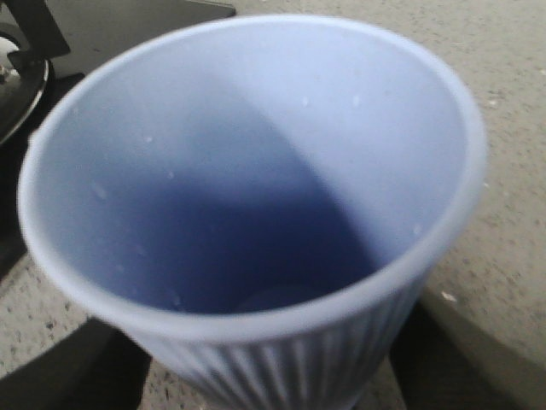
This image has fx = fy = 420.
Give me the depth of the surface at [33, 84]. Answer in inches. 10.3 inches
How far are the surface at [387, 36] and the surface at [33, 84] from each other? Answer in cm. 25.1 centimetres
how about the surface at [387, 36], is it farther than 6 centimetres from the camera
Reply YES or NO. YES
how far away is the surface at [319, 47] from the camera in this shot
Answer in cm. 9.4 centimetres
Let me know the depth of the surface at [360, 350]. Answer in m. 0.070 metres
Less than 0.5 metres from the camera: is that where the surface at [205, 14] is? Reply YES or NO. YES
